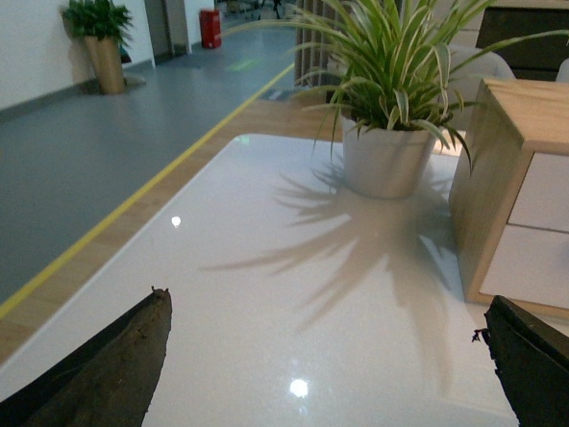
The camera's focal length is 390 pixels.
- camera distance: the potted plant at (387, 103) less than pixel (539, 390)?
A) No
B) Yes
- A) No
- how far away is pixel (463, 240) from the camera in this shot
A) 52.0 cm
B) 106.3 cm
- A) 52.0 cm
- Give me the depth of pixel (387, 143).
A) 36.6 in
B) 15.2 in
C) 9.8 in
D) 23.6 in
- D) 23.6 in
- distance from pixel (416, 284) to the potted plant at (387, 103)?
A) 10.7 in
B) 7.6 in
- A) 10.7 in
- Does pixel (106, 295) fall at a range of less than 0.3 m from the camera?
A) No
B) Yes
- A) No
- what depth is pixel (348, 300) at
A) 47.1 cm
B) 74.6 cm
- A) 47.1 cm
